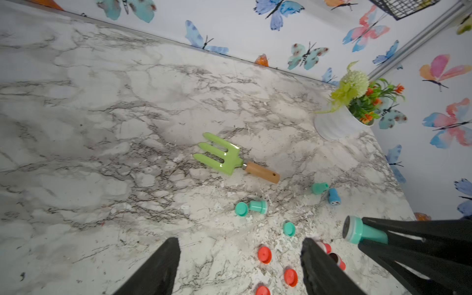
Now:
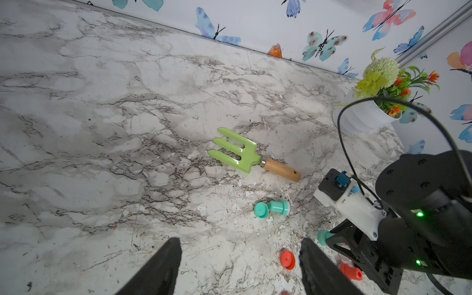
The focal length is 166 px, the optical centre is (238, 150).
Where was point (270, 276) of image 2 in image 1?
[247, 270]
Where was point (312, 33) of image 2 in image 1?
[295, 45]
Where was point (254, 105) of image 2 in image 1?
[239, 112]
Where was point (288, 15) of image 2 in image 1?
[272, 28]
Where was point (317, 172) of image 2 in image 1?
[297, 174]
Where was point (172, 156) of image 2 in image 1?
[158, 159]
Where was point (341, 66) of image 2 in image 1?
[324, 74]
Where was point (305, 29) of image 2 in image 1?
[289, 41]
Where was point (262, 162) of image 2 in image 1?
[244, 165]
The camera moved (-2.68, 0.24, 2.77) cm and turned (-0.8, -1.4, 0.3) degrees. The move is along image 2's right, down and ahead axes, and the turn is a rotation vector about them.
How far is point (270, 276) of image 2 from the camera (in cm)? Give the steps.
Match in image 1: (247, 270)
Lens distortion: small, but non-square pixels can throw off triangulation
Estimated depth ≈ 27.0 cm
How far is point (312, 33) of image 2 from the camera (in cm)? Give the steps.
Match in image 1: (295, 45)
Lens distortion: small, but non-square pixels can throw off triangulation
Estimated depth ≈ 50.8 cm
